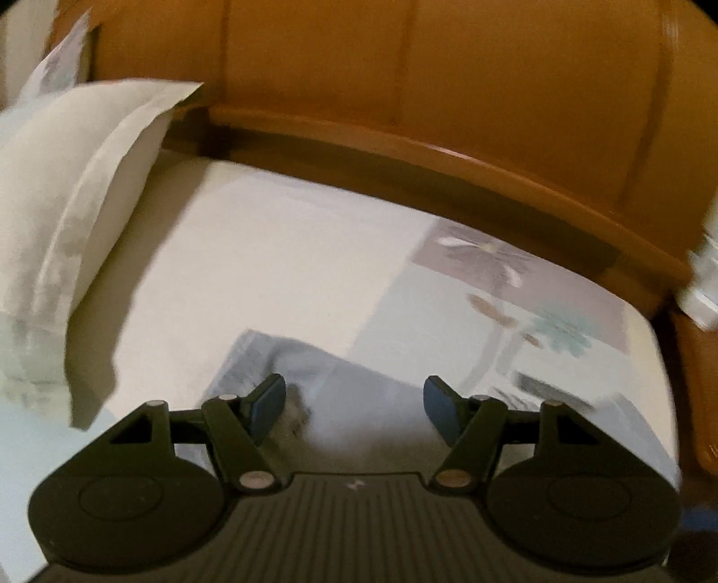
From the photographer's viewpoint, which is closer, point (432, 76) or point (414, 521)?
point (414, 521)

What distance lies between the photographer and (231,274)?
25.8 centimetres

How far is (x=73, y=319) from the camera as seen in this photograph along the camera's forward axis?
20.7cm

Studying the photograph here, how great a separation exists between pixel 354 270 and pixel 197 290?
0.127 m

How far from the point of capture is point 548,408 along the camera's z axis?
86mm

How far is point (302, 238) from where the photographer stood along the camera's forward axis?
11.61 inches

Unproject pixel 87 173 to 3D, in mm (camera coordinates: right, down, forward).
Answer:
(-214, -103, 188)

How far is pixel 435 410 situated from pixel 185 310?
19.4cm

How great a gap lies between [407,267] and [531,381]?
0.135 meters

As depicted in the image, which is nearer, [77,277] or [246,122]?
[77,277]

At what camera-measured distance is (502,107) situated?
25.4 centimetres

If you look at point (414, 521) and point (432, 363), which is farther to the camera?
point (432, 363)

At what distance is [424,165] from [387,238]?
0.287ft

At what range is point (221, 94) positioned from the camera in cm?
37.6

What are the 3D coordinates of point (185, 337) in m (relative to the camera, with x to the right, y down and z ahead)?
(-0.119, 0.024, 0.213)

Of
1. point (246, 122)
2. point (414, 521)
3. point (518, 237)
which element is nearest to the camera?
point (414, 521)

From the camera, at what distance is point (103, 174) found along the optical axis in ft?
0.656

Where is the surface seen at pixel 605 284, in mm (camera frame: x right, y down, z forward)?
(280, -21, 296)

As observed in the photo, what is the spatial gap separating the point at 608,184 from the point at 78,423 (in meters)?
0.480

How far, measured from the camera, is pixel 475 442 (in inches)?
3.00

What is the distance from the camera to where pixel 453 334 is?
0.228m

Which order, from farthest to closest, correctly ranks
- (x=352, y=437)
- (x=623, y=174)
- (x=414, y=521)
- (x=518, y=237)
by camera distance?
(x=518, y=237), (x=623, y=174), (x=352, y=437), (x=414, y=521)

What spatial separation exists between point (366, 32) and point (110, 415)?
1.328 feet
